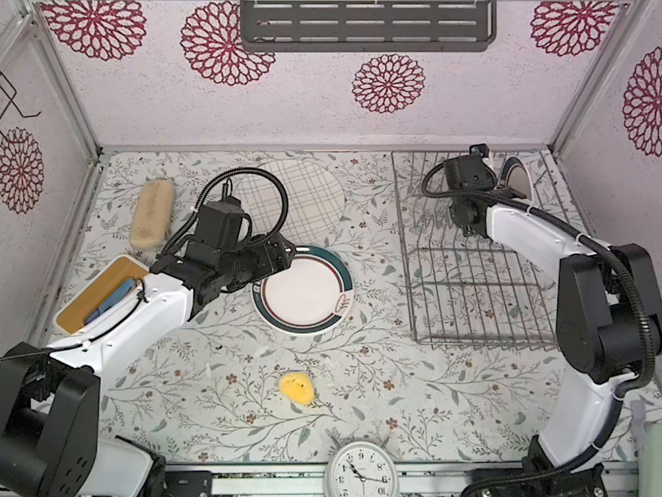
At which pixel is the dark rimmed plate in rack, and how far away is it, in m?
(514, 169), 1.048 m
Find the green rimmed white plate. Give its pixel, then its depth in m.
(297, 316), 0.936 m
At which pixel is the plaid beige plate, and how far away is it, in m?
(315, 202), 1.123 m
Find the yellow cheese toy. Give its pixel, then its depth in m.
(297, 385), 0.844 m
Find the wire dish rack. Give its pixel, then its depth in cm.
(463, 289), 97.8 cm
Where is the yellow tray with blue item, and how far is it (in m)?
(122, 270), 0.951 m
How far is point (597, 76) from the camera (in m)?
1.09
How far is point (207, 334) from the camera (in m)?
0.93
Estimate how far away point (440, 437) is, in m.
0.82
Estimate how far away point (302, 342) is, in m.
0.92
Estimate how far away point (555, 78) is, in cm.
113.9
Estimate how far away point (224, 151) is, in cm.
123.5
